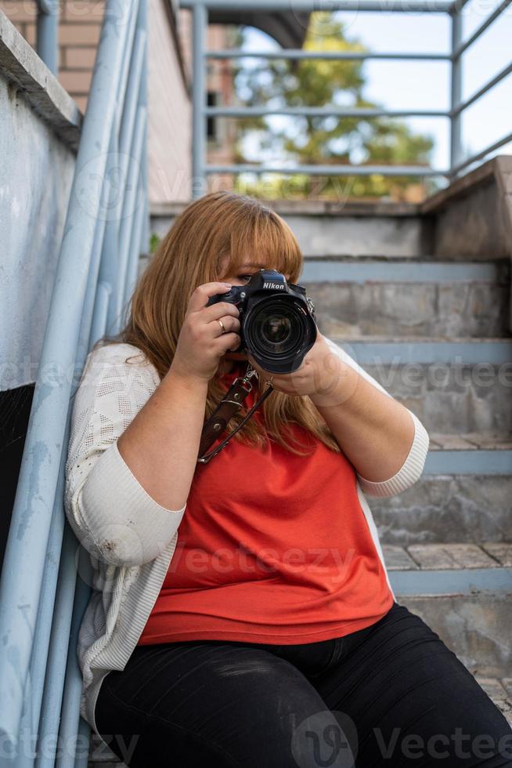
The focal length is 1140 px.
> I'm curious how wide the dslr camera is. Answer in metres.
0.13 m wide.
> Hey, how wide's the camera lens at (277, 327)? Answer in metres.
Just about 0.08 m.
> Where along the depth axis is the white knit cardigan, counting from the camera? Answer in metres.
1.47 m.
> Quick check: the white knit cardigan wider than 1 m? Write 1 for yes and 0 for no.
0
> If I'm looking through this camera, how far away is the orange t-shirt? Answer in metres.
1.55 m from the camera.
